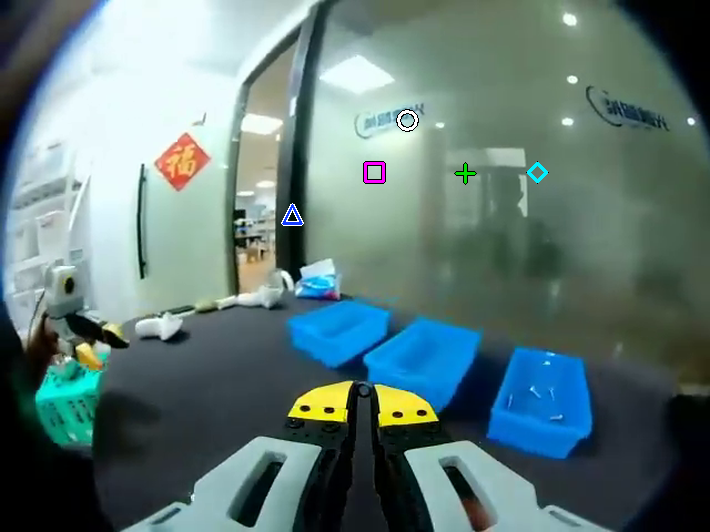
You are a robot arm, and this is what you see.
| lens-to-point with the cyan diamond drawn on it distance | 13.2 inches. |
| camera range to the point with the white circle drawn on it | 19.9 inches. |
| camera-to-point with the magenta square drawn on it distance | 23.9 inches. |
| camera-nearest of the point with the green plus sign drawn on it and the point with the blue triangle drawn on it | The point with the green plus sign drawn on it. |
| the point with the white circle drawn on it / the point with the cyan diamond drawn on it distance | 13.6 inches. |
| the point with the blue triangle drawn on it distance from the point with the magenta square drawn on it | 15.1 inches. |
